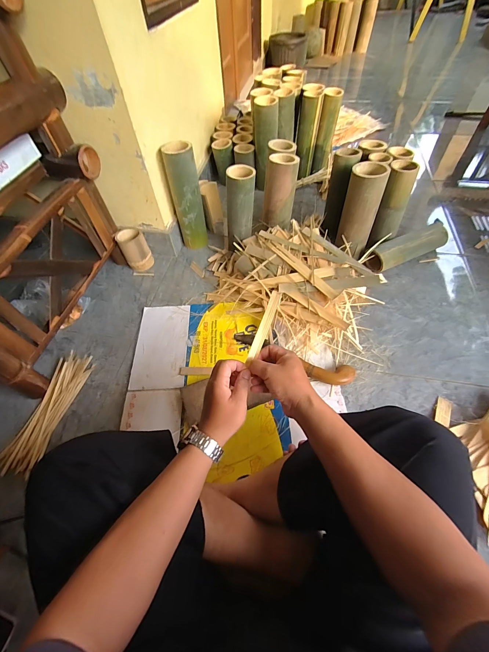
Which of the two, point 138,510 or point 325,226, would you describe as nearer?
point 138,510

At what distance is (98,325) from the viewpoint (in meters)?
0.866

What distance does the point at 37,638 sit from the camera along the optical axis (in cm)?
25.9

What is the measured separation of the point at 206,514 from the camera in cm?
44.0

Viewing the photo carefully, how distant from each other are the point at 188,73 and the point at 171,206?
1.560ft

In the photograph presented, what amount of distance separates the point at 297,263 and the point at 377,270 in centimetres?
29.9

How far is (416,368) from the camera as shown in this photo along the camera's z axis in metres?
0.748

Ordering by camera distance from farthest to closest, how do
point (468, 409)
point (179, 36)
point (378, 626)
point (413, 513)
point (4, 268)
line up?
point (179, 36) → point (468, 409) → point (4, 268) → point (378, 626) → point (413, 513)

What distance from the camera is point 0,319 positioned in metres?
0.606

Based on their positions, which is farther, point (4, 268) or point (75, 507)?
point (4, 268)

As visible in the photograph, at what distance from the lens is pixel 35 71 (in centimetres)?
60.7

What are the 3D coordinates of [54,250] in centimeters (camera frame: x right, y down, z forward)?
(-49.0, -19.4, 72.3)

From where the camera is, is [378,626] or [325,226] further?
[325,226]

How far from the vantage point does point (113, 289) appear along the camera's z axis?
3.132 ft

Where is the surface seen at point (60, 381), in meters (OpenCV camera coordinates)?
(-0.483, 0.145, 0.739)

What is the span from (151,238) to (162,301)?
25.2cm

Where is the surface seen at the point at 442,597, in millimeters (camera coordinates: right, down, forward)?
(173, 236, 245)

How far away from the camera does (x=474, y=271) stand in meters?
0.964

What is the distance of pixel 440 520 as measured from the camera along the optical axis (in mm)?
289

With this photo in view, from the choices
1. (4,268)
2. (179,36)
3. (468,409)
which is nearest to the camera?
(4,268)

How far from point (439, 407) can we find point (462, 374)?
5.19 inches

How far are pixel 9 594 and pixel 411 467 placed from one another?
2.422 ft

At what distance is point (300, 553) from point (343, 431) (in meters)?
0.231
